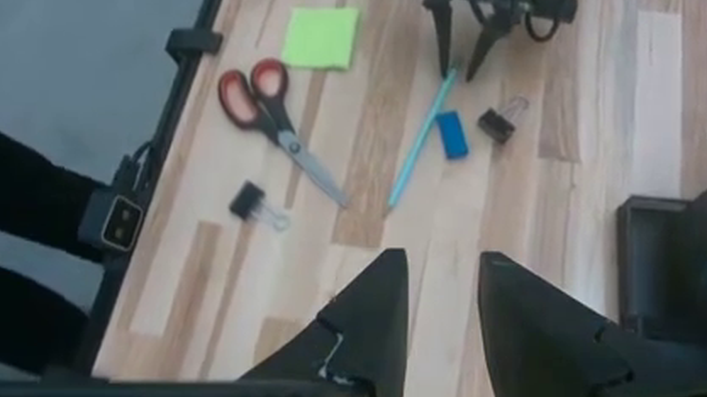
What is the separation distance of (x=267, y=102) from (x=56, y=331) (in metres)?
0.854

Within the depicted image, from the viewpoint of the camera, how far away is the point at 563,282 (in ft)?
1.559

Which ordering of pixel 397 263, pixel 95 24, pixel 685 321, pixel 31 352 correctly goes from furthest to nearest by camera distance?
pixel 95 24
pixel 31 352
pixel 685 321
pixel 397 263

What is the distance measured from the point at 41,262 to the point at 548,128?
1.418 meters

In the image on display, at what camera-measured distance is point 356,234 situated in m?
0.515

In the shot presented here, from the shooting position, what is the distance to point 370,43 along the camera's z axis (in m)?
0.580

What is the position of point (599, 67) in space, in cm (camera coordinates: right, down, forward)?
(24.9, -13.3, 53.5)

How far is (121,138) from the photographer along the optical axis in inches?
61.95

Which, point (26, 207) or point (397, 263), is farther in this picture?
point (26, 207)

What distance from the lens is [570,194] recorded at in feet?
1.637

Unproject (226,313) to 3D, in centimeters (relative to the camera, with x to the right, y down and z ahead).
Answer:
(-11.3, 10.3, 50.9)

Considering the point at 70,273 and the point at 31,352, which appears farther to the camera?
the point at 70,273

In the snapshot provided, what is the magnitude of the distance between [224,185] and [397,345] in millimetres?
489

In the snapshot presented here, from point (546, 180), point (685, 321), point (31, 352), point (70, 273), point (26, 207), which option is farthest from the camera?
point (70, 273)

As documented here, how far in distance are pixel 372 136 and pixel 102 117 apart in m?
1.297

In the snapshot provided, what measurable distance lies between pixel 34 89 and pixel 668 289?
175.9 cm

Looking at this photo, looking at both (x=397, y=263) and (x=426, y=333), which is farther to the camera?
(x=426, y=333)

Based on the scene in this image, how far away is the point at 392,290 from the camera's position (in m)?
0.085

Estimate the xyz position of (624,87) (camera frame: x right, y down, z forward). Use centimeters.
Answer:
(27.0, -11.0, 52.5)

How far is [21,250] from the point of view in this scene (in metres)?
1.515

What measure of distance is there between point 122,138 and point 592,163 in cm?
138.2

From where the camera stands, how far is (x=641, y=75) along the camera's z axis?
0.526 metres

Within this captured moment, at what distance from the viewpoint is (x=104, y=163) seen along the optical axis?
1.556 meters
